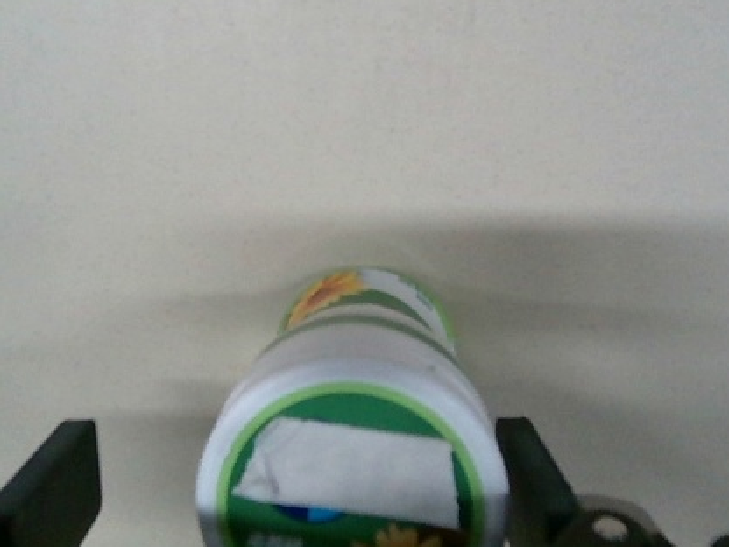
Along the gripper's own axes, the cream tray located at (37, 121) is offset from the fingertips by 8.1 cm left, 6.8 cm up and 5.3 cm forward.
In the left-right direction, the green gum located at (353, 472) is displaced from the claw by 1.2 cm right.
